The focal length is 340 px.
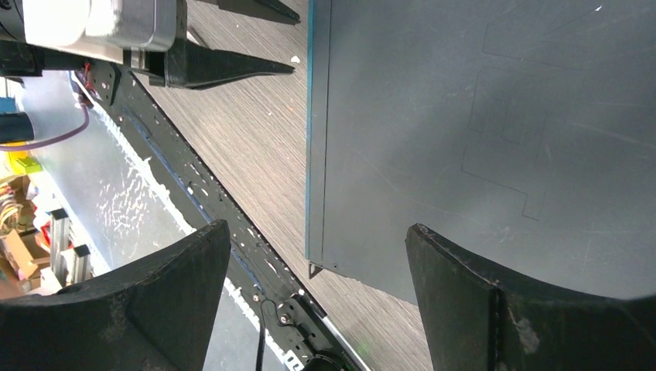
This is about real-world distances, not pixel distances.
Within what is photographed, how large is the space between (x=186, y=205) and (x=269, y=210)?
6.40 inches

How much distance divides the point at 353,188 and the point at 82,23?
19.1 centimetres

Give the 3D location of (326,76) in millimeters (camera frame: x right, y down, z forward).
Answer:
(2, -84, 246)

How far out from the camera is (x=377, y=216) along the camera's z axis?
0.831 ft

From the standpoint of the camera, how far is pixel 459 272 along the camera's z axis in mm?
92

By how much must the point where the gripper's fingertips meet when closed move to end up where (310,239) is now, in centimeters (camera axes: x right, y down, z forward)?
(-0.9, 2.7, 15.2)

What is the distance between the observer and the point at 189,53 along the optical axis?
17.0 centimetres

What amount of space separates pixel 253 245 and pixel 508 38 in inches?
13.50

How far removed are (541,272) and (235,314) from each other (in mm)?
406

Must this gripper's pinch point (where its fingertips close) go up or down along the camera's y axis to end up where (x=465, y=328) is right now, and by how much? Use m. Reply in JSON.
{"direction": "down", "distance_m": 0.019}

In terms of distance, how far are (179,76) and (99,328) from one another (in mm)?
139

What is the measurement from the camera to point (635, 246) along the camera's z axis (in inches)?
6.64

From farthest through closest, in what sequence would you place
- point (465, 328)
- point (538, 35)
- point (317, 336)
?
point (317, 336), point (538, 35), point (465, 328)

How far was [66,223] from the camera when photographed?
0.806m

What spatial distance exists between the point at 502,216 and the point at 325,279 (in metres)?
0.211

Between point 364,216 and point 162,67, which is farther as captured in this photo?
point 364,216

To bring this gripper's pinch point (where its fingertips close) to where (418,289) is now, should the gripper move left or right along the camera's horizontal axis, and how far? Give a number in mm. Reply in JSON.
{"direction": "right", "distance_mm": 40}

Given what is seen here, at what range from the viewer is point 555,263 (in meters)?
0.192

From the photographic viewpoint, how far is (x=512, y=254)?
0.670 feet

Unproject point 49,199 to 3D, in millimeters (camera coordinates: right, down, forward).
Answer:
(-708, 26, 852)

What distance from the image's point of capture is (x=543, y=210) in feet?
0.617

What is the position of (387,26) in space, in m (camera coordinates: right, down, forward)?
(0.041, -0.104, 0.211)

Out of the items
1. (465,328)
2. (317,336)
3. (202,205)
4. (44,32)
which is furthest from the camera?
(202,205)

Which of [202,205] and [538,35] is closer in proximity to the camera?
[538,35]

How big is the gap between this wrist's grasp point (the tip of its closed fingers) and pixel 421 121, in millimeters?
112

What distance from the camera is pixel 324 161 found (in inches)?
10.56
